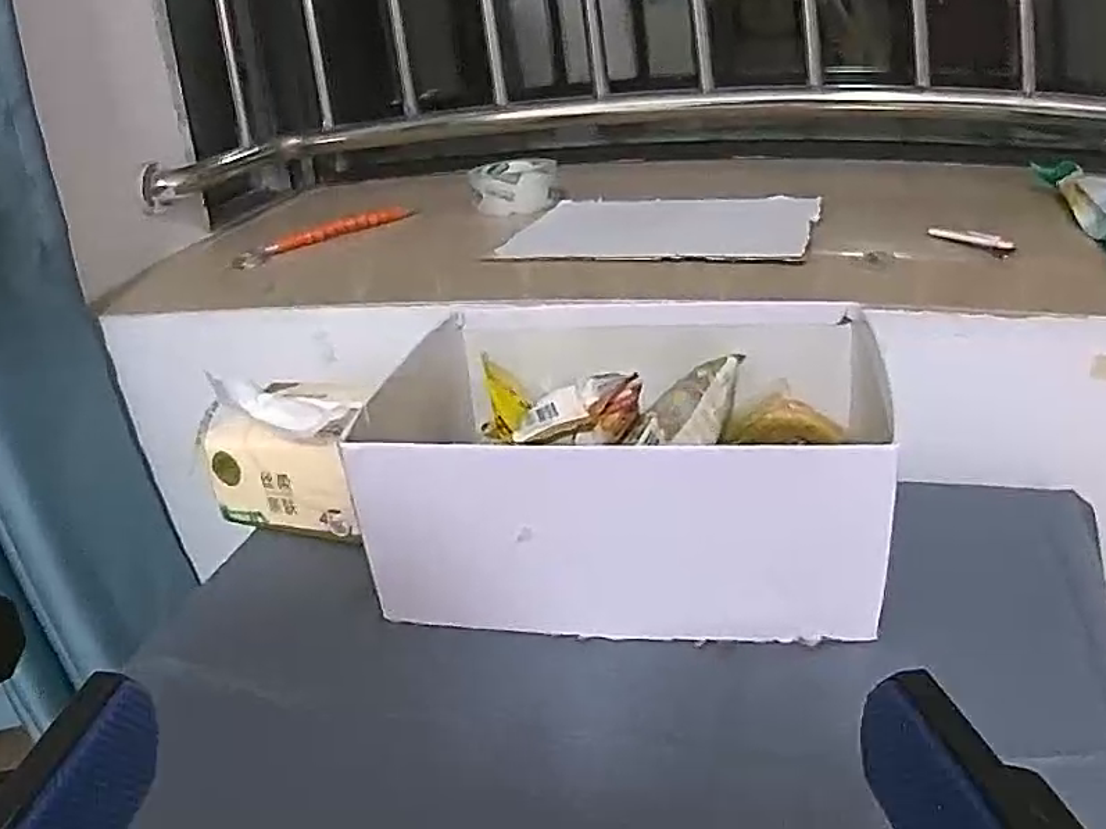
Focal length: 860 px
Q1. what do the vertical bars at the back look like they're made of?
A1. shiny metal

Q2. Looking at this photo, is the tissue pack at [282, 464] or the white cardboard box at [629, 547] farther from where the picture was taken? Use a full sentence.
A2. Out of the tissue pack at [282, 464] and the white cardboard box at [629, 547], the one further from the camera is the tissue pack.

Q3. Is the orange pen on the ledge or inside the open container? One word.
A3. ledge

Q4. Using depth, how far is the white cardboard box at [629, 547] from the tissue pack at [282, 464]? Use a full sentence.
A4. The straight-line distance between the white cardboard box at [629, 547] and the tissue pack at [282, 464] is 10.0 inches.

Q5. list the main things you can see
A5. An open white box with snack packets, a tissue pack, a roll of clear tape, an orange pen, a flat white board, a small pen-like item, a blue curtain, metal bars and two gripper fingers.

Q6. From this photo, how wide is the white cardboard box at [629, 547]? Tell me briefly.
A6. The white cardboard box at [629, 547] measures 11.0 inches across.

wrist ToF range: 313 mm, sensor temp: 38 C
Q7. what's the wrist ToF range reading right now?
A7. 313 mm

